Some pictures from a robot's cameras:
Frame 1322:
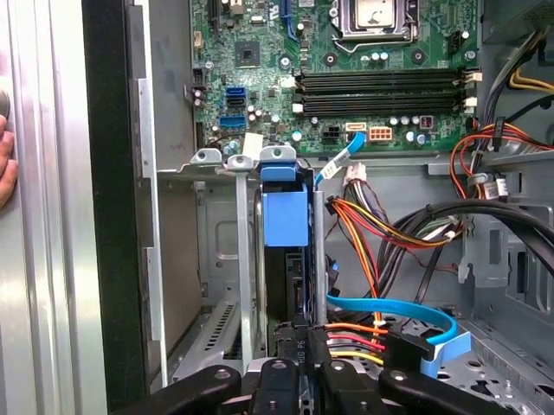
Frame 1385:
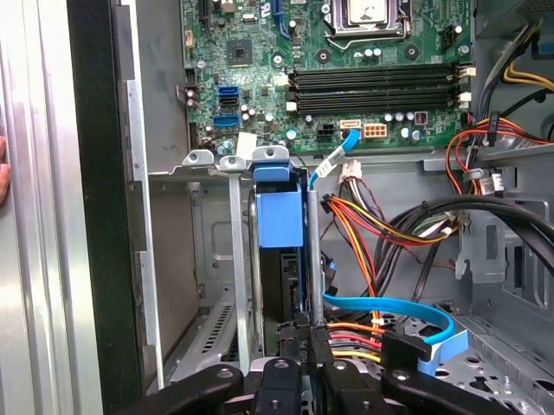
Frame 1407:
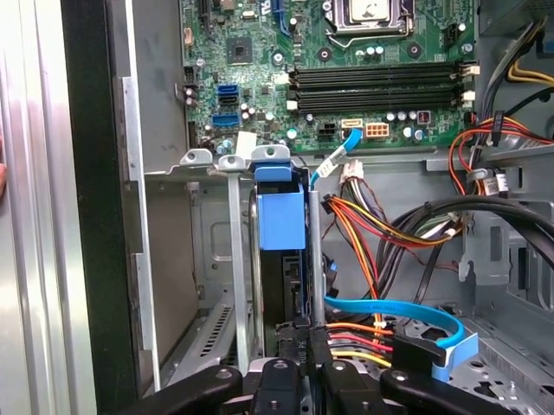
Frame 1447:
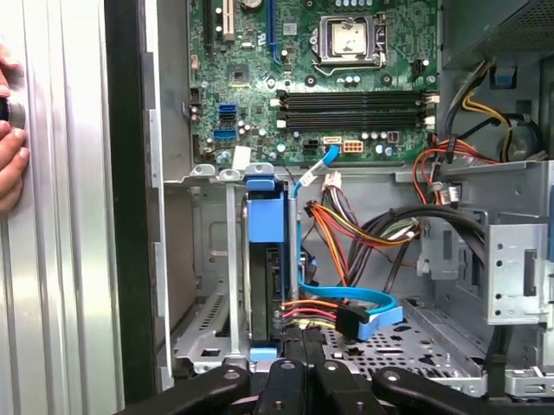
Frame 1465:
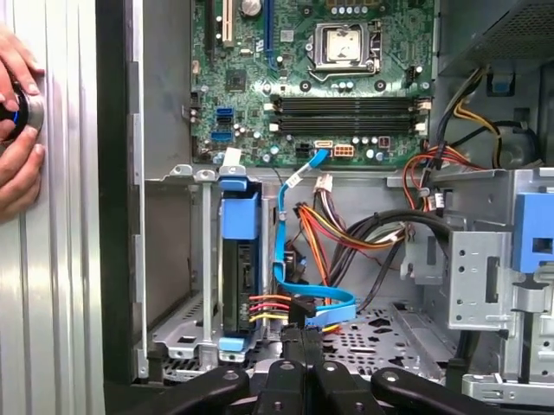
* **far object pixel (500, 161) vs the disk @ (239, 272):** pixel (500, 161)
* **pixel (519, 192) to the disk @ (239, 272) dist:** 18.1 cm
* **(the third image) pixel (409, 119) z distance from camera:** 28.8 cm
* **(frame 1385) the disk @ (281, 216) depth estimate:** 16.5 cm
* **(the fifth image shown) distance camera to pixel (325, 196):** 34.7 cm
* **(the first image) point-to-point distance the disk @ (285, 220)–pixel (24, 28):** 34.0 cm
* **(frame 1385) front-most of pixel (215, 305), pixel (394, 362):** pixel (394, 362)
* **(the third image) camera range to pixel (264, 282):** 16.7 cm
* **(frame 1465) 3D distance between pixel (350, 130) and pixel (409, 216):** 10.9 cm
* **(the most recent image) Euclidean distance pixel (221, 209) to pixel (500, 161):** 29.3 cm
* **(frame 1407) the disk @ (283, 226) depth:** 16.0 cm
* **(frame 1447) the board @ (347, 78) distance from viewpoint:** 33.3 cm
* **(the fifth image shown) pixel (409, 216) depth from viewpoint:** 29.0 cm
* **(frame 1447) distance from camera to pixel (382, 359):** 25.1 cm
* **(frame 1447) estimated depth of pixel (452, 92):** 34.8 cm
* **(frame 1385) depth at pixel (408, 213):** 26.8 cm
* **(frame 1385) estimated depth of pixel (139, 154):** 15.4 cm
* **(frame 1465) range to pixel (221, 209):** 22.9 cm
